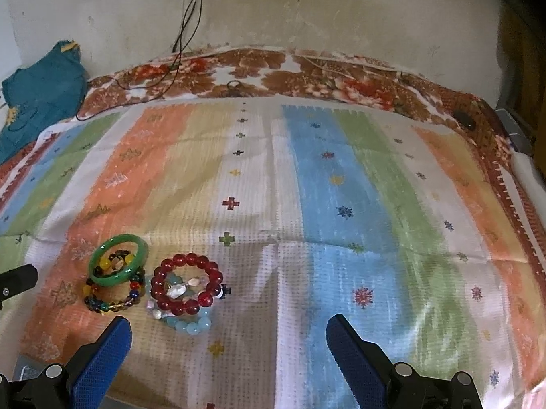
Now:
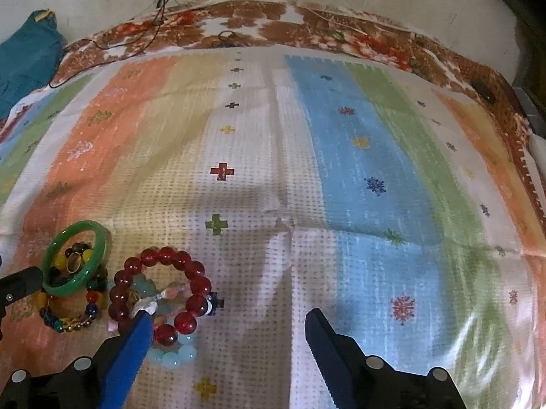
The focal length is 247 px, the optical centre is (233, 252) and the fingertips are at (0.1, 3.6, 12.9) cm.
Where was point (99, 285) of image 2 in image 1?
[139, 278]
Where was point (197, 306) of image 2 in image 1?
[214, 288]
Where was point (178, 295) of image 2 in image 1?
[200, 283]
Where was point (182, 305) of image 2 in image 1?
[202, 289]
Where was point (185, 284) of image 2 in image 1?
[205, 277]
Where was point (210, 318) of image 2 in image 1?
[221, 301]
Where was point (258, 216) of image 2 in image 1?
[256, 234]
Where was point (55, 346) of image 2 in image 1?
[95, 325]
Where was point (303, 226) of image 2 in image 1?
[286, 239]
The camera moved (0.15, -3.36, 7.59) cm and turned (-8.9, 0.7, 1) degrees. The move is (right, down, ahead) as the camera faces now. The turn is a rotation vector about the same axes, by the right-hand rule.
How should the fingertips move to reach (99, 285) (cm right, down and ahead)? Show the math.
In image 1: (139, 278)
Lens distortion: noticeable, but triangulation still works here
Corrected for the turn = (139, 278) rotated by (8.9, -0.7, -1) degrees = (136, 241)
Parallax in y = 241 - 285 = -44 px
Pixels from centre = 241 - 252 = -11 px
Depth = (focal length * move down - pixels from centre * move ahead) / parallax = (247 * (-3.36) - (-11) * 7.59) / (-44) = (-829.92 - (-83.49)) / (-44) = -746.43 / (-44) = 17.0 cm
Right of the camera ≈ -10.4 cm
Down from the camera ≈ 2.5 cm
Offset = (right, down, depth) - fingertips = (-10.4, 2.5, 17.0) - (0.1, 3.6, 12.9) = (-10.5, -1.1, 4.1) cm
Between the fingers? no
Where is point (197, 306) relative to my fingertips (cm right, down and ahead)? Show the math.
In image 1: (214, 288)
Lens distortion: small
Corrected for the turn = (214, 288) rotated by (8.9, -0.7, -1) degrees = (211, 250)
Parallax in y = 250 - 306 = -56 px
Pixels from centre = 250 - 252 = -2 px
Depth = (focal length * move down - pixels from centre * move ahead) / parallax = (247 * (-3.36) - (-2) * 7.59) / (-56) = (-829.92 - (-15.18)) / (-56) = -814.74 / (-56) = 14.5 cm
Right of the camera = (x - centre x) * depth / focal length = (197 - 233) * 14.5 / 247 = -2.1 cm
Down from the camera = (y - centre y) * depth / focal length = (306 - 252) * 14.5 / 247 = 3.2 cm
Offset = (right, down, depth) - fingertips = (-2.1, 3.2, 14.5) - (0.1, 3.6, 12.9) = (-2.2, -0.4, 1.6) cm
Between the fingers? no
